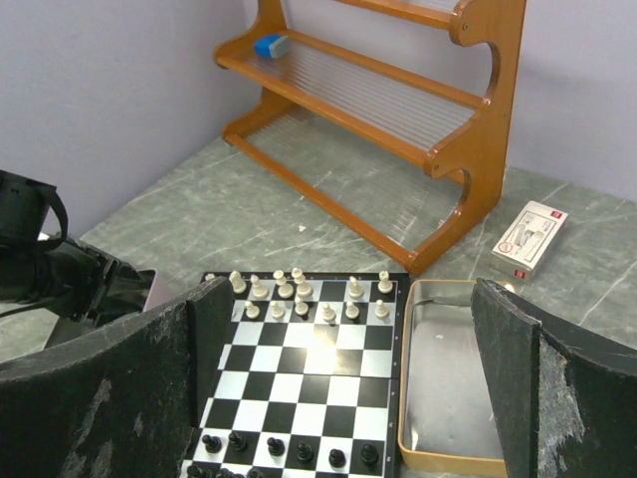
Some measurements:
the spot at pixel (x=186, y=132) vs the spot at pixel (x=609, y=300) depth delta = 39 cm.
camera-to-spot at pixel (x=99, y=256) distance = 52 cm.
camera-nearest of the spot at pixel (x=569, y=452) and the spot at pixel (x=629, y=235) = The spot at pixel (x=569, y=452).
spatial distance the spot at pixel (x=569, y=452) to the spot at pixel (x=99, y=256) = 53 cm.
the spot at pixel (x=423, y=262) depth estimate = 55 cm.
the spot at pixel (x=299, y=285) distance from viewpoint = 56 cm.
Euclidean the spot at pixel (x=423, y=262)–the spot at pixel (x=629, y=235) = 28 cm.
